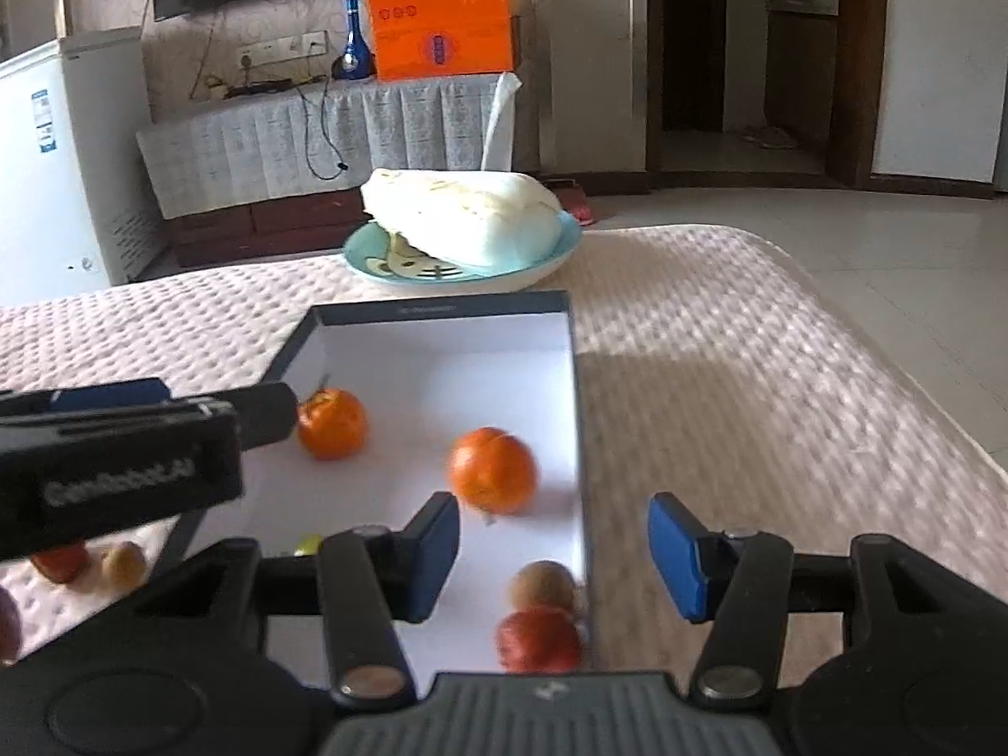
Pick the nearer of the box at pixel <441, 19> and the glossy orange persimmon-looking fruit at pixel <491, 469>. Weighing the box at pixel <441, 19> against the glossy orange persimmon-looking fruit at pixel <491, 469> for camera distance, the nearer is the glossy orange persimmon-looking fruit.
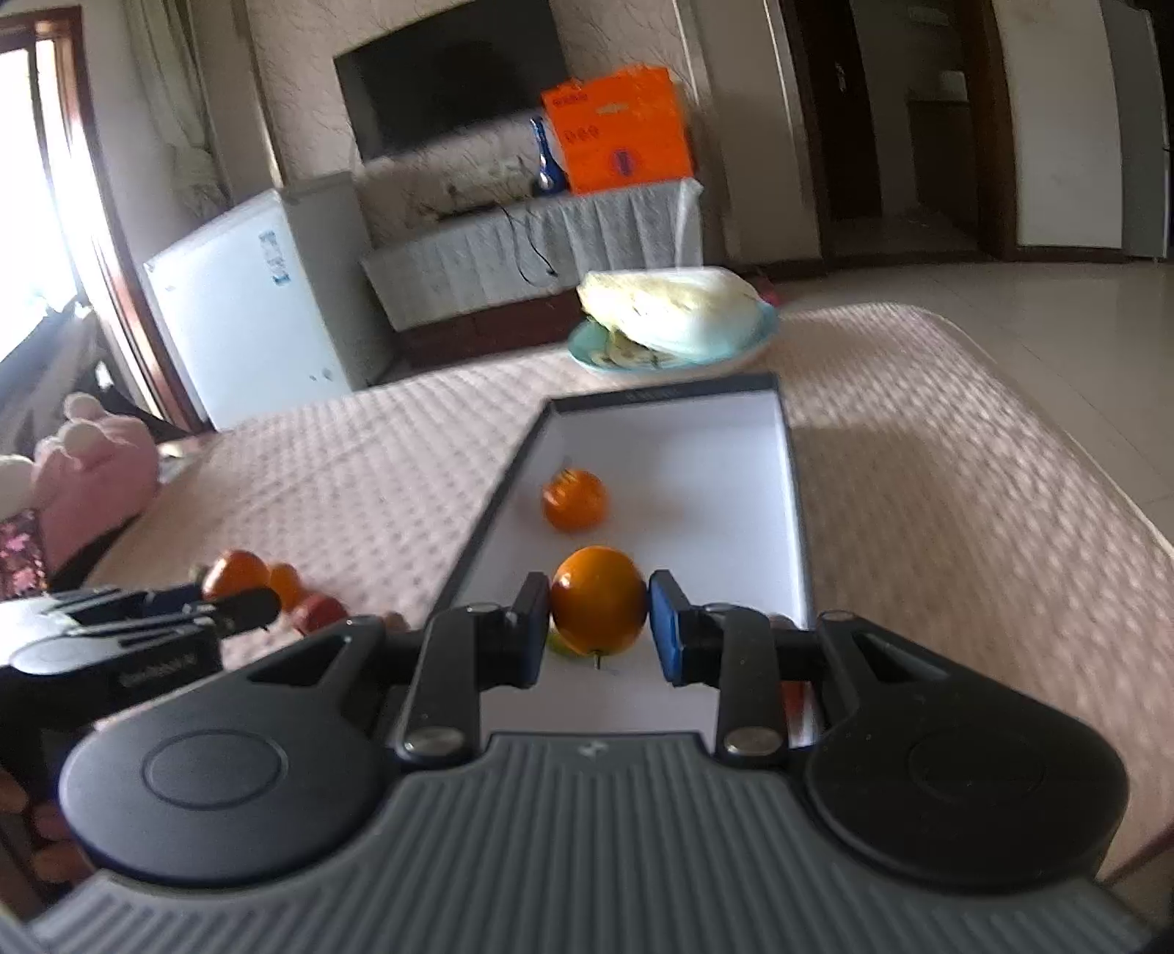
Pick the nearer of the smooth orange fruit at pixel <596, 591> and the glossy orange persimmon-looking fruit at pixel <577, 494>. Weighing the smooth orange fruit at pixel <596, 591> against the glossy orange persimmon-looking fruit at pixel <577, 494> for camera distance, the nearer is the smooth orange fruit.
